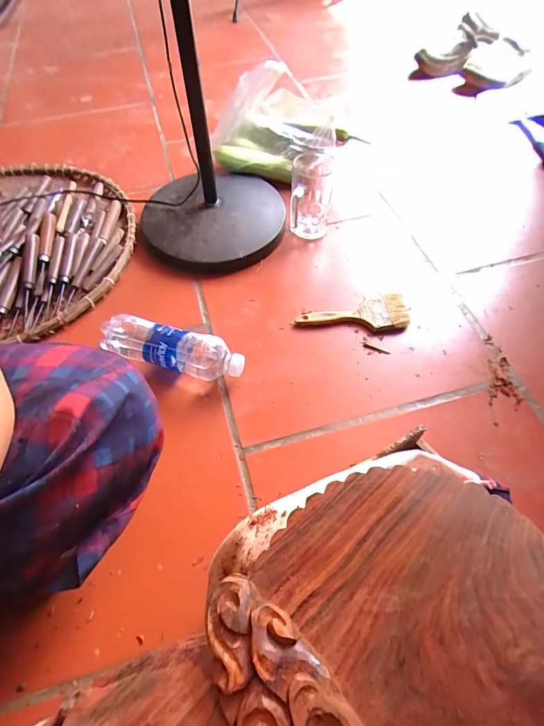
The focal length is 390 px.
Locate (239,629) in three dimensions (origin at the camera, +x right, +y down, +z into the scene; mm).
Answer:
(-17, 136, 199)

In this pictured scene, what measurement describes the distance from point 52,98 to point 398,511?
1525 mm

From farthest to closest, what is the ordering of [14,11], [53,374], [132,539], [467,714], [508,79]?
[14,11], [508,79], [132,539], [53,374], [467,714]

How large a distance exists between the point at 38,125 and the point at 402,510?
1329 mm

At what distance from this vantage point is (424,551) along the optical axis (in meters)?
0.213

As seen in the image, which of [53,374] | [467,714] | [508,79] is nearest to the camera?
[467,714]

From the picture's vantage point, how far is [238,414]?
1.769 ft

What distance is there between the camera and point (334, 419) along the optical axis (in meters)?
0.534

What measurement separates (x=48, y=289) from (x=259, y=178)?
0.461 meters

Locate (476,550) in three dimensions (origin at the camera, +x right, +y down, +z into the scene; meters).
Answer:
(0.110, 0.101, 0.208)

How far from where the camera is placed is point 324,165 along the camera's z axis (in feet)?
2.700

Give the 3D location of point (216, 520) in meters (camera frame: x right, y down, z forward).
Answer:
(-0.066, 0.188, 0.465)

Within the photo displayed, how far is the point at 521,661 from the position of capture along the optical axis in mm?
183

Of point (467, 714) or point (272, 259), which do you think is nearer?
point (467, 714)

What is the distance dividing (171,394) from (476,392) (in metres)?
0.438

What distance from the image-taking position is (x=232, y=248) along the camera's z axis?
0.692m

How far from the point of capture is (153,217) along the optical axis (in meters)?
0.732

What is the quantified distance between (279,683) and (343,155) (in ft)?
2.839

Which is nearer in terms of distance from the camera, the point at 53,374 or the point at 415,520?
the point at 415,520

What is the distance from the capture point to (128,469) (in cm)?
34.5

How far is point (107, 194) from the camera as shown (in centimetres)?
82.3

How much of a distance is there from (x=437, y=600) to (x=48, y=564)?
1.093 ft

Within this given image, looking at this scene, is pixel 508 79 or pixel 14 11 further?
pixel 14 11
